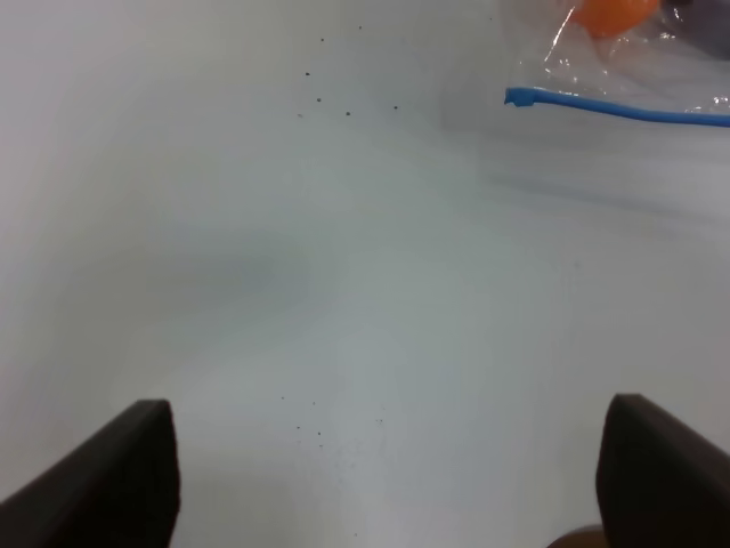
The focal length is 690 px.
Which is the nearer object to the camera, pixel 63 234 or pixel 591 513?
pixel 591 513

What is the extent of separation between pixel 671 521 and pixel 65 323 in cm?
35.2

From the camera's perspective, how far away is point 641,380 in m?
0.370

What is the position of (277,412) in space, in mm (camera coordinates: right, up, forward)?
(-48, -69, 357)

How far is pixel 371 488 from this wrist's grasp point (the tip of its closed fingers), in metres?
0.226

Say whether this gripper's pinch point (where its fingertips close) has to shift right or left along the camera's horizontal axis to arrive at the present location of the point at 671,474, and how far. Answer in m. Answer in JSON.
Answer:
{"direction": "right", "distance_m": 0.039}

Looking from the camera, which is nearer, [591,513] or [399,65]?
[591,513]

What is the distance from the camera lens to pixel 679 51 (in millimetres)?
502

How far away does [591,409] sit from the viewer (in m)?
0.361

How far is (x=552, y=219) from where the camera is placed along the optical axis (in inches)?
16.66

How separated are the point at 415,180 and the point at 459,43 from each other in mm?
130

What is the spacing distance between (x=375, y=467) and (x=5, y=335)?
8.37 inches

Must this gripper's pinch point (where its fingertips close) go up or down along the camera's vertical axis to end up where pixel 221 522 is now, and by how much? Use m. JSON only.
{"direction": "down", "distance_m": 0.085}

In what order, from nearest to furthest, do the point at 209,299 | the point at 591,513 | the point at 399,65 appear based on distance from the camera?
the point at 591,513 < the point at 209,299 < the point at 399,65

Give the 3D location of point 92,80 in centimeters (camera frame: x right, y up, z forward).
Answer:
(-19.0, 13.5, 47.7)

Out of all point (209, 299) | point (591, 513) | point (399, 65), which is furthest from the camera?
point (399, 65)

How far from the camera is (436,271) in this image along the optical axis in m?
0.403

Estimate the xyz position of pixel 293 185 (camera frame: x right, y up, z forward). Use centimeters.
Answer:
(-4.9, 5.8, 43.3)

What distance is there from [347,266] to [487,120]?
14.8 cm

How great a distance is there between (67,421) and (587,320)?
0.921ft

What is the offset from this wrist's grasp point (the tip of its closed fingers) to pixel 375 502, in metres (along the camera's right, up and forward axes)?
(-0.001, -0.078, 0.211)

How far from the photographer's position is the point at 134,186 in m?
0.431

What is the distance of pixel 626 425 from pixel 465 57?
0.425 m

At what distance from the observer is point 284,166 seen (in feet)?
1.448

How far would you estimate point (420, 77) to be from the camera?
0.484 meters

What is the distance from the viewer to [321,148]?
449mm
